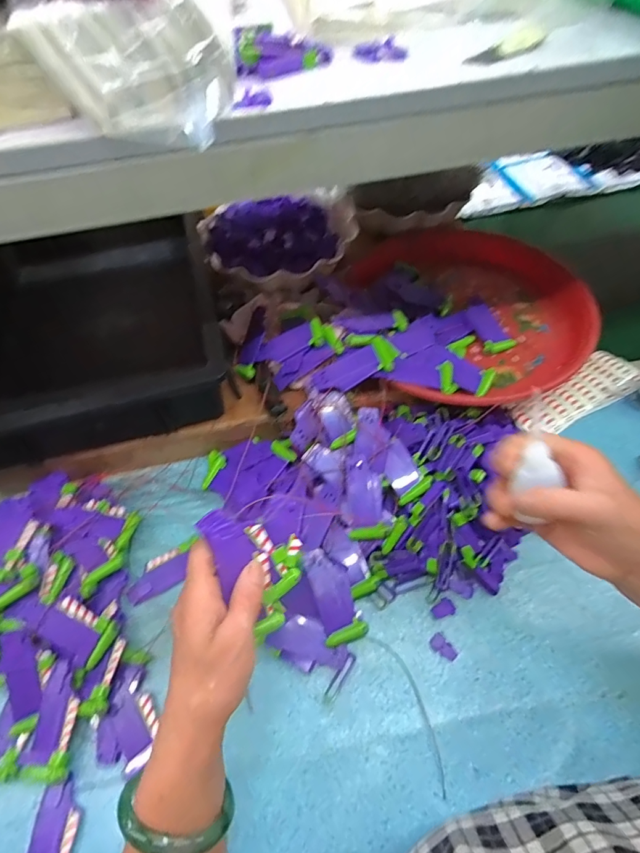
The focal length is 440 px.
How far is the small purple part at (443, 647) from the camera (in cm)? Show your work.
Endpoints: (431, 637), (454, 660)
Physical span ≈ 3.1 cm
Span in the image = √((454 − 431)² + (660 − 637)²) = 33 px
Depth = focal length × physical span ÷ span in the image = 440 × 3.1 ÷ 33 = 41.3 cm
